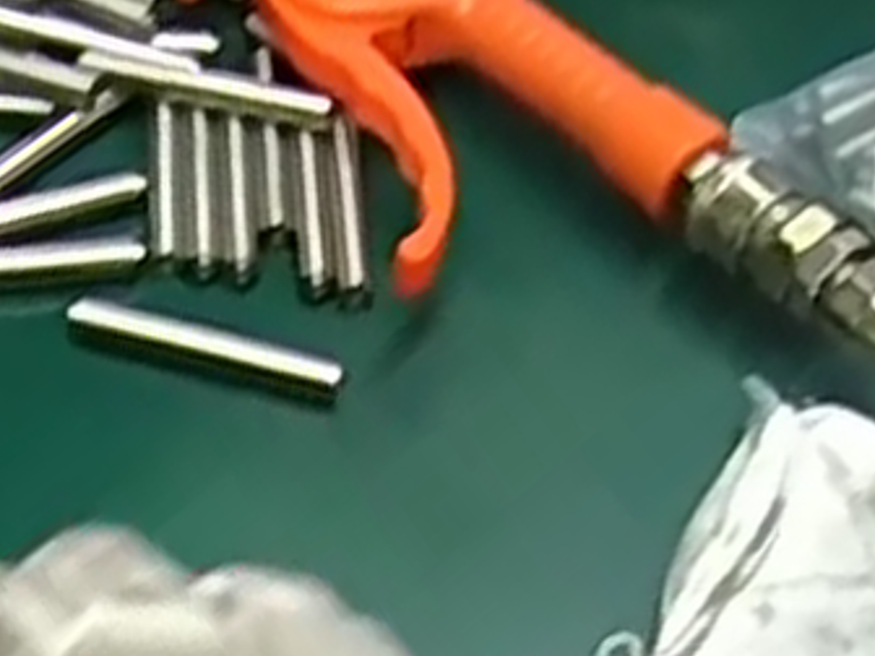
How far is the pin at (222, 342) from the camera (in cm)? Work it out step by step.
Endpoints: (66, 311), (342, 383)
Real size ≈ 5.9 cm
Apparent size = sqrt((342 - 66)^2 + (383 - 311)^2) = 285 px
Focal length ≈ 1920 px
Depth = focal length * real size / apparent size = 1920 * 5.9 / 285 = 39.7 cm
